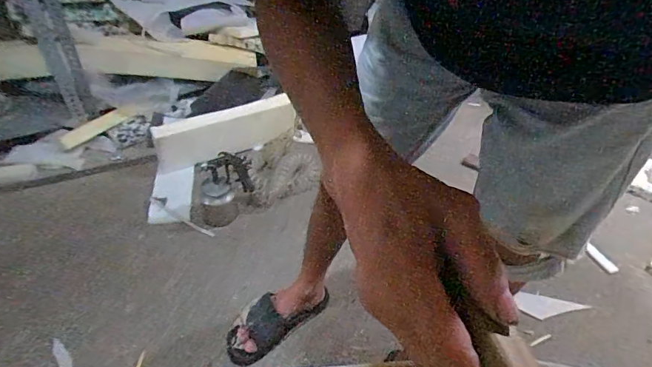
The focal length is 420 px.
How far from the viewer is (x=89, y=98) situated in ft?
5.205

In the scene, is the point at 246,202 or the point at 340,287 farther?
the point at 246,202

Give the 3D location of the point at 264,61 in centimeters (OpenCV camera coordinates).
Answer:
(-25.5, -50.8, 172.1)

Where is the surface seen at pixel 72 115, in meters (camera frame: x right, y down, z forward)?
(-0.923, -0.246, 1.509)

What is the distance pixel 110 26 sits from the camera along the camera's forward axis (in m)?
1.700

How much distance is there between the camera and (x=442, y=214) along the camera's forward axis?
0.229 m

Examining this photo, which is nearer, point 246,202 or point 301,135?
point 246,202

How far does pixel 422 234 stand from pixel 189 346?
897mm

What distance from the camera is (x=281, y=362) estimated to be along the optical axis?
0.941 m

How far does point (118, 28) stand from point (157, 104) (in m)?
0.382

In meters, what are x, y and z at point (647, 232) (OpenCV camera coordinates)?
(0.982, 0.150, 1.269)

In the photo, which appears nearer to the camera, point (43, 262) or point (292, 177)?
point (43, 262)

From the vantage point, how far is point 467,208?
0.228m

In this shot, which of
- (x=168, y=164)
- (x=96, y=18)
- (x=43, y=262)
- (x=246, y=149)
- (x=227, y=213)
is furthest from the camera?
(x=96, y=18)

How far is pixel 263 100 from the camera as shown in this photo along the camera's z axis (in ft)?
5.425

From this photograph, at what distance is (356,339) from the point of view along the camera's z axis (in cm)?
95.2

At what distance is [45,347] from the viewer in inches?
35.77

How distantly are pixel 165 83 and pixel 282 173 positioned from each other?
71.5cm

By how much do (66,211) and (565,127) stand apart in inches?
47.90

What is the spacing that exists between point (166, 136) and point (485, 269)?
53.89 inches

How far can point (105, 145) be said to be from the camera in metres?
1.503

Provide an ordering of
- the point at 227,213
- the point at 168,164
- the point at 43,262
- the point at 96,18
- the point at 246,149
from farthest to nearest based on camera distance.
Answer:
the point at 96,18 > the point at 246,149 > the point at 168,164 > the point at 227,213 > the point at 43,262

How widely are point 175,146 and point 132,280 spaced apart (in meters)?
0.525
